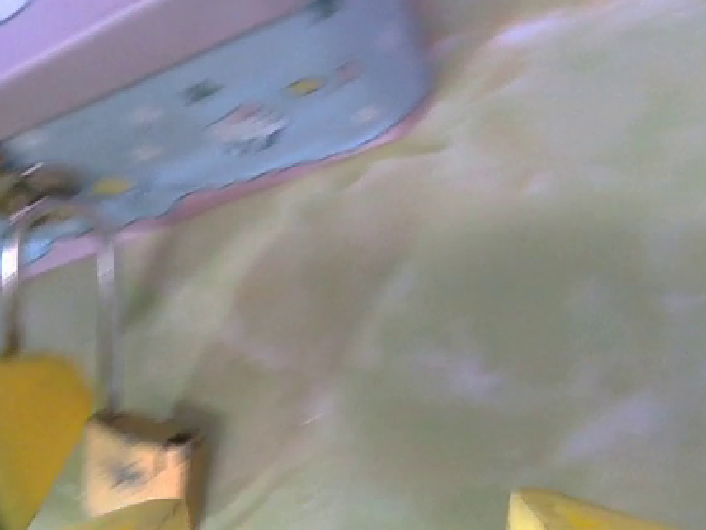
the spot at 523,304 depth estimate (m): 0.138
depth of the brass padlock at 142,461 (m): 0.150
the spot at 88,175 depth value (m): 0.144
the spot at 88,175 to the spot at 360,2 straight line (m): 0.073
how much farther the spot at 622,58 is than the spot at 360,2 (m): 0.023
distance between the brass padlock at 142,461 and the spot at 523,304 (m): 0.095
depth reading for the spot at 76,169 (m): 0.140
